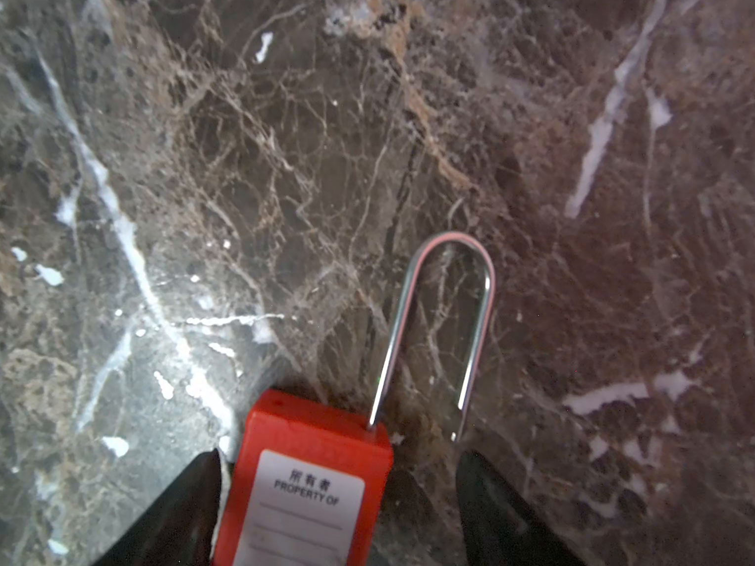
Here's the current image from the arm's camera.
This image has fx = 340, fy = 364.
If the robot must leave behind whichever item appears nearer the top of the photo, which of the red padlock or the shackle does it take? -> the red padlock
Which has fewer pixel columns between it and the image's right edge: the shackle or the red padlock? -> the shackle
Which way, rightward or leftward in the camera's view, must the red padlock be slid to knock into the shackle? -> rightward
